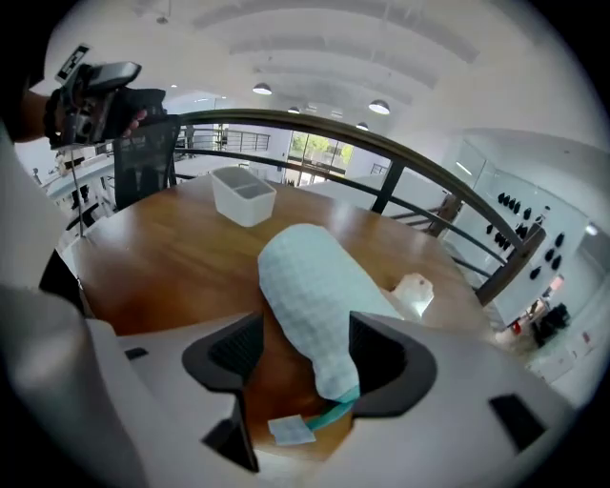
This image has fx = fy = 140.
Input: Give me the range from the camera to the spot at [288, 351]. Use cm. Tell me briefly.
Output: The range from the camera to the spot at [288, 351] is 12.2 cm.
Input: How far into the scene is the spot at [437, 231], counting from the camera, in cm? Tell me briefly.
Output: Seen from the camera, the spot at [437, 231] lies at a depth of 186.9 cm.
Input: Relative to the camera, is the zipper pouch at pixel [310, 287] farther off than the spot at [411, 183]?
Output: No.
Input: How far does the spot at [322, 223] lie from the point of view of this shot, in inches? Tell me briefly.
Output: Along the camera's viewing axis, the spot at [322, 223] is 13.8 in out.
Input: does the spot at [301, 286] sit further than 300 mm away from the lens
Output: No.
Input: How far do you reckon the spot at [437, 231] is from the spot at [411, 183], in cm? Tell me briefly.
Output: The spot at [411, 183] lies at a distance from the spot at [437, 231] of about 93.3 cm.
